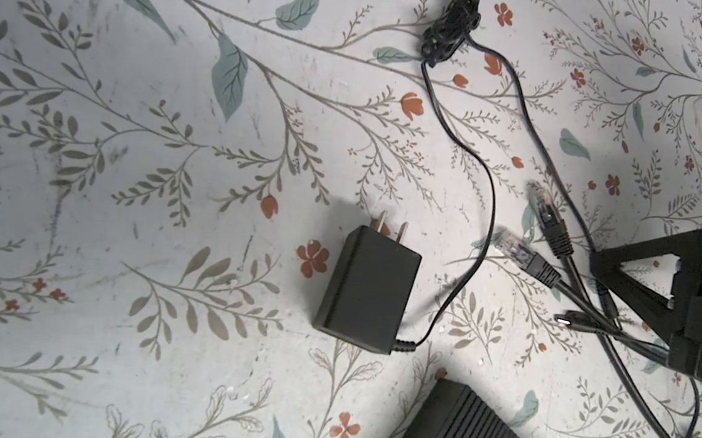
I want to know how far the spot at pixel (x=197, y=206) is from the camera.
A. 20.3 cm B. 9.0 cm C. 13.5 cm D. 30.4 cm
Answer:
A. 20.3 cm
Can you tell how far the spot at pixel (x=366, y=408) is from the camera?
A. 10.9 cm B. 37.8 cm C. 5.8 cm D. 20.3 cm
Answer:
D. 20.3 cm
Is the spot at pixel (x=146, y=159) out past 30 cm from the camera?
A. No B. Yes
Answer:
A. No
Compare the spot at pixel (x=357, y=297) with the spot at pixel (x=578, y=167): which one is closer to the camera?
A. the spot at pixel (x=357, y=297) B. the spot at pixel (x=578, y=167)
Answer:
A. the spot at pixel (x=357, y=297)
Tell me how far into the scene the spot at pixel (x=582, y=296) sits, measured from the camera.
A. 12.8 cm B. 18.1 cm C. 25.5 cm D. 36.0 cm
Answer:
C. 25.5 cm
I want to know how far the spot at pixel (x=460, y=155) is from the camera.
A. 13.8 cm B. 25.4 cm
Answer:
B. 25.4 cm
Find the real distance, not the image one, between the spot at pixel (x=146, y=159) and the spot at pixel (x=582, y=296).
A. 46.5 cm B. 26.0 cm C. 83.2 cm D. 14.5 cm
Answer:
B. 26.0 cm
